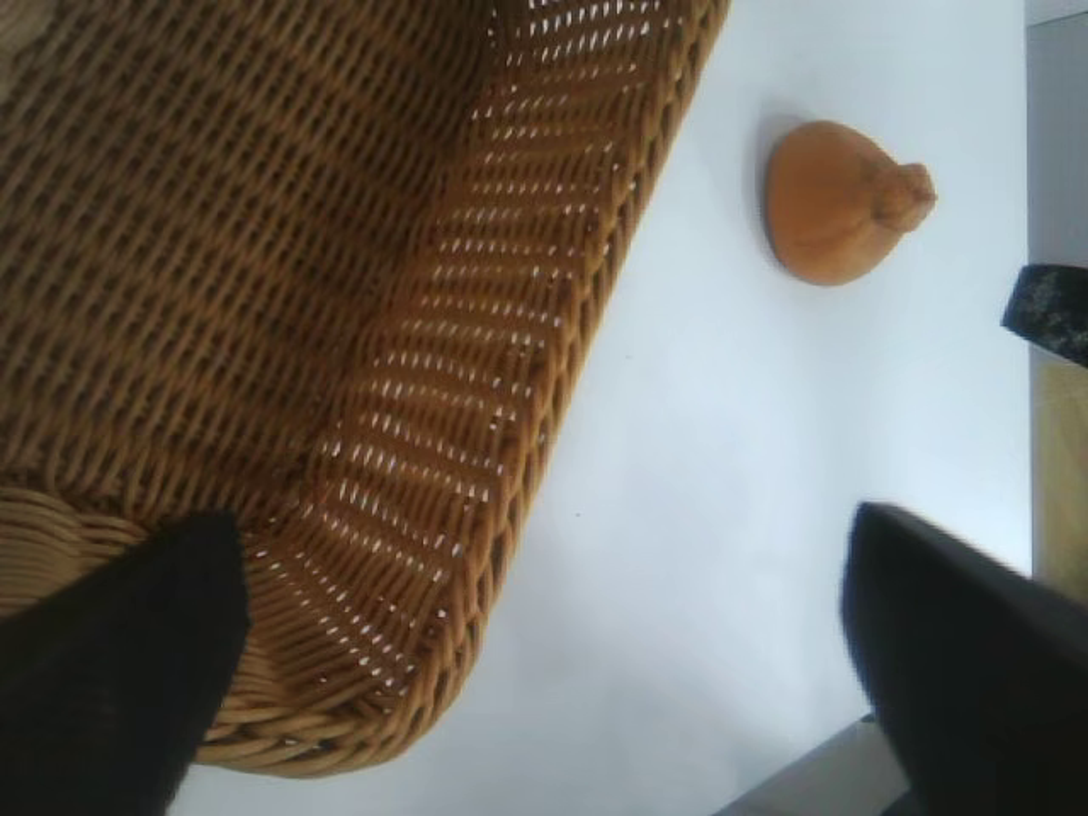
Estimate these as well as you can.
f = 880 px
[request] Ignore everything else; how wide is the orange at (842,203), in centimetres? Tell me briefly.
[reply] For the orange at (842,203), the width is 7.5 cm.
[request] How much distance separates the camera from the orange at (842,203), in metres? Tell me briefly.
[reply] From where the picture was taken, the orange at (842,203) is about 0.434 m away.
